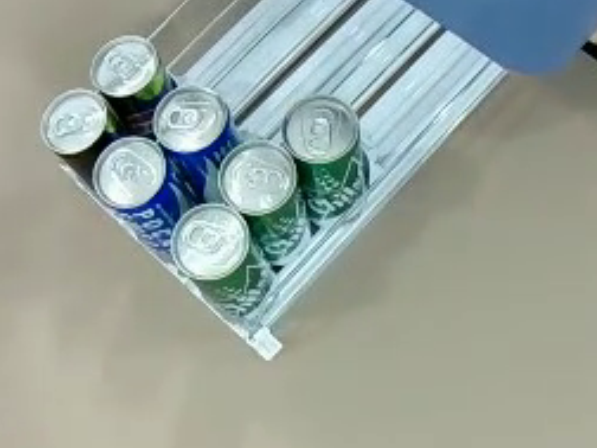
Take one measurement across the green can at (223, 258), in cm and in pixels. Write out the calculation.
Actual size ≈ 4.5 cm
Opposite edges: (195, 283), (249, 236)
Size in the image = √((249 − 195)² + (283 − 236)²) = 72 px
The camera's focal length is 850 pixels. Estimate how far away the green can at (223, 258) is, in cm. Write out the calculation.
Distance = focal length × actual size ÷ size in the image = 850 × 4.5 ÷ 72 = 53.1 cm
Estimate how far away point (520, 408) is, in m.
0.632
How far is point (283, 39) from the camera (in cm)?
73.7
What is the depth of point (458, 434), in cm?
63.0
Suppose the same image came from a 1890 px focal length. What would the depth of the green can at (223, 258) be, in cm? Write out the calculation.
Distance = focal length × actual size ÷ size in the image = 1890 × 4.5 ÷ 72 = 118.1 cm
